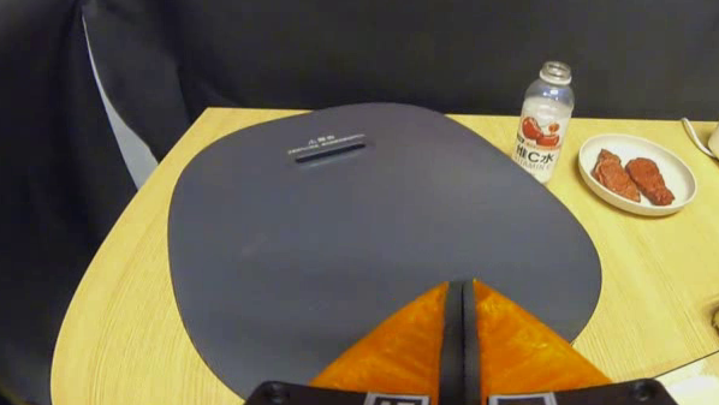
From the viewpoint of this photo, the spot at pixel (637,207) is 421 mm away.
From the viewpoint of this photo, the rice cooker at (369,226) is 196 mm away.
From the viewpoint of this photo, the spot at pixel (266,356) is 145 mm away.
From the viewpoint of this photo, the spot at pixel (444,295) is 151 mm away.
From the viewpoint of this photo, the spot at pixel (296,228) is 194 mm away.
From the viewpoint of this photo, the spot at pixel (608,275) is 365 mm away.
